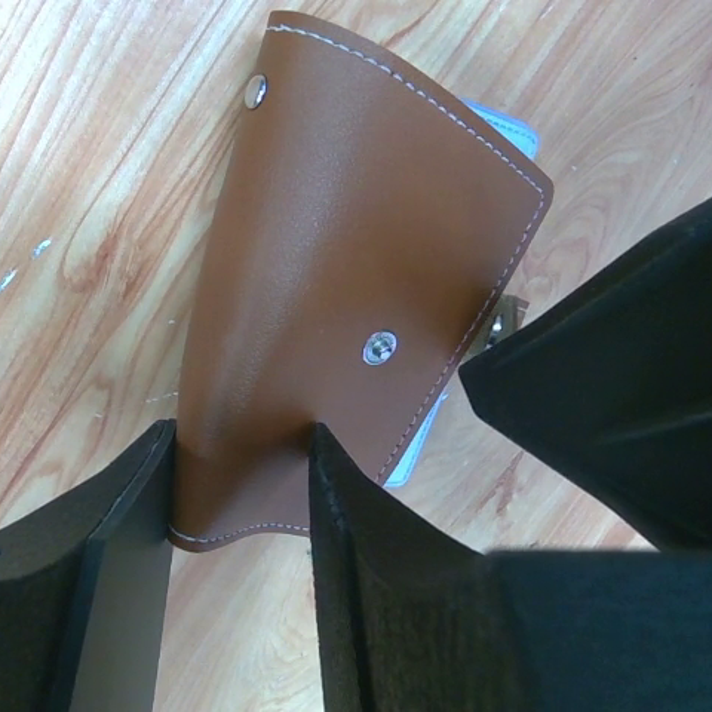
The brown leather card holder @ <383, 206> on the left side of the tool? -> no
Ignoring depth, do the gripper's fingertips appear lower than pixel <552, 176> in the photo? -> yes
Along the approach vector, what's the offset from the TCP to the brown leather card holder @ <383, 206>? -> around 3 cm
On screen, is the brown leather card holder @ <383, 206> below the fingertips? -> no
